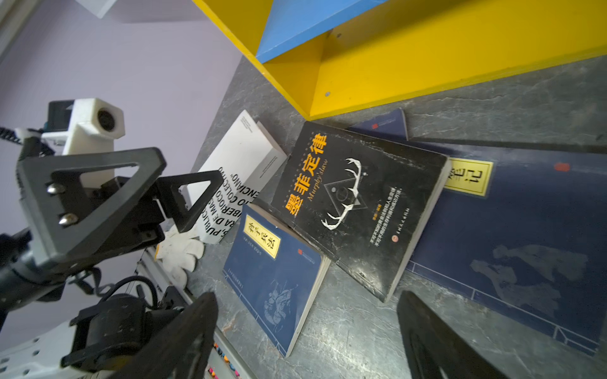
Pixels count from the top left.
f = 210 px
A rope from the camera is just long enough to reach the black book seen at 358,202. Would it reach the white book seen at 236,157 too?
Answer: no
When painting this scene from back to front, would the half-covered navy book seen at 525,236 be painted before the white book seen at 236,157?
Answer: no
Which direction, right or left from the camera's perspective, does the half-covered navy book seen at 525,236 travel if someone pushes it directly away from the black book seen at 358,202?
Answer: right
If a divider were set up midway between the half-covered navy book seen at 525,236 and the black book seen at 358,202, which compartment would the half-covered navy book seen at 525,236 end up in, from the camera's view: left or right?
Answer: right
Suppose a haze effect is added that grows stronger toward the top of the picture; which of the half-covered navy book seen at 525,236 or the white book seen at 236,157 looks hazier?
Answer: the white book
